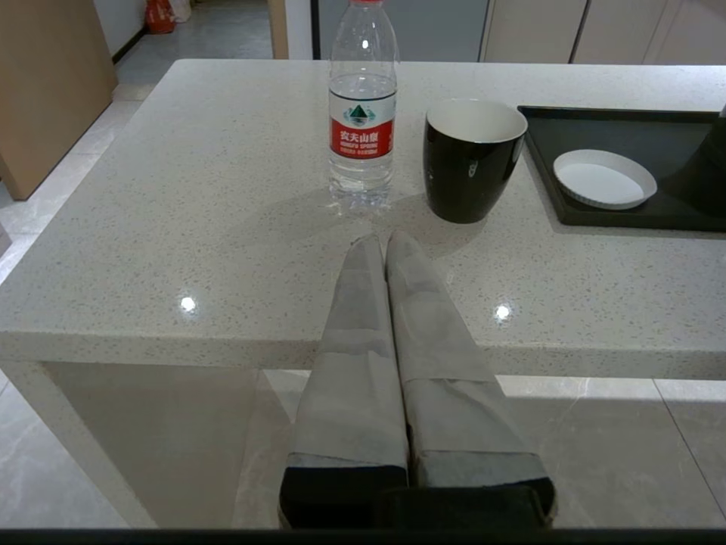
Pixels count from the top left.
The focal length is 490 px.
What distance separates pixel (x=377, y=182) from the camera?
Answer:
Approx. 19.4 inches
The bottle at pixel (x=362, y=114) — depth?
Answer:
Approx. 17.3 inches
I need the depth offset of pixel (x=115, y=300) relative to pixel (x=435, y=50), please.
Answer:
Approx. -55.8 inches
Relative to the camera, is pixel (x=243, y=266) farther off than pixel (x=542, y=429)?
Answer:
No
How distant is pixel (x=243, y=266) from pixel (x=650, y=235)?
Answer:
Approx. 15.6 inches
